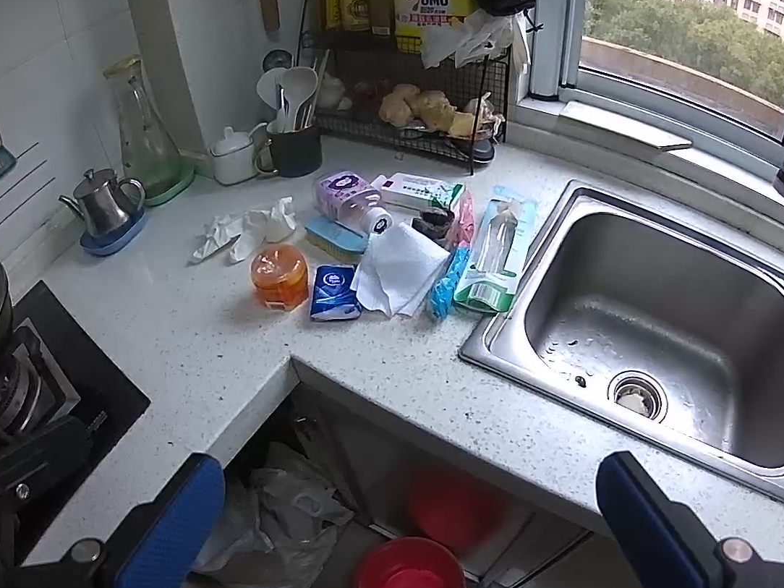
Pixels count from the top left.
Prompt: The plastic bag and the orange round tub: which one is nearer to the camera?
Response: The orange round tub.

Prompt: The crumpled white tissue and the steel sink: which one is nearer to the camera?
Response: The crumpled white tissue.

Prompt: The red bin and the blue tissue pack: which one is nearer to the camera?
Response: The blue tissue pack.

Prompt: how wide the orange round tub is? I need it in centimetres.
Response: Roughly 6.7 centimeters.

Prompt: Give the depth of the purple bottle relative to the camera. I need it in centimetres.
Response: Roughly 54.7 centimeters.

